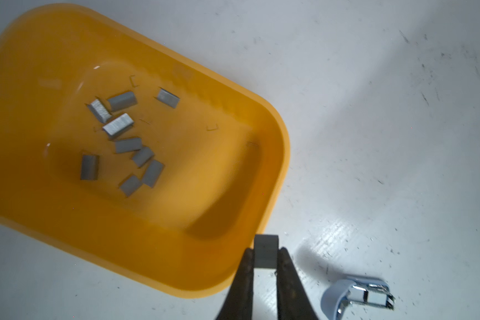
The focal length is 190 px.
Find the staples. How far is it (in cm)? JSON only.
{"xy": [124, 124], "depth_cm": 20.2}
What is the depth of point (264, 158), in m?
0.217
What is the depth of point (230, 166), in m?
0.217
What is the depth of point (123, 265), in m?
0.142
